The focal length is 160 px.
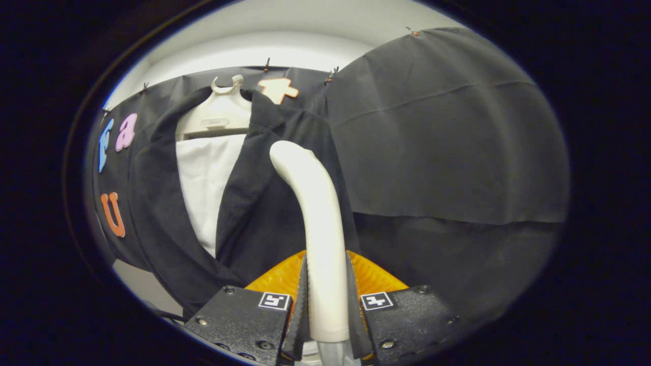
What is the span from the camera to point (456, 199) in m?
0.281

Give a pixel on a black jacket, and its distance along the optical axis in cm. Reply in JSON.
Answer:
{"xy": [274, 203], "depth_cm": 18.7}

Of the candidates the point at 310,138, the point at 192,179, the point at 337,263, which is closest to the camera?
the point at 337,263

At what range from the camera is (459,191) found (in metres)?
0.274

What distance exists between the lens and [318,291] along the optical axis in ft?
0.274

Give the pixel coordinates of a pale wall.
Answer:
(305, 30)

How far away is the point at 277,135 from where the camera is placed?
192mm

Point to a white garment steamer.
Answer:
[318,213]

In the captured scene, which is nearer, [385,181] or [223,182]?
[223,182]

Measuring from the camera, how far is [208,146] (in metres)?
0.155

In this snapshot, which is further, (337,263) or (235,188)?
(235,188)

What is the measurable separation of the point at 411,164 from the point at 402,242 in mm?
256

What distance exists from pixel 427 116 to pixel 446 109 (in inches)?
2.34

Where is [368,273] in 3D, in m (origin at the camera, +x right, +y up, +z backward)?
(0.026, -0.067, -0.094)

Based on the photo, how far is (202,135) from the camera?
160mm

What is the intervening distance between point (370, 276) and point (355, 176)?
470 millimetres

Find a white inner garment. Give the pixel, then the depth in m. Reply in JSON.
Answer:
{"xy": [208, 183], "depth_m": 0.154}

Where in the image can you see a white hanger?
[224, 112]

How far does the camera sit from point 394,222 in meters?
0.437

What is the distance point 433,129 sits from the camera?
12.18 inches

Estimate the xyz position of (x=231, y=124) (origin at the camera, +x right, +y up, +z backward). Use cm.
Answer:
(-13.5, 9.7, -17.8)

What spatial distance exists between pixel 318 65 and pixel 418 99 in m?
0.741
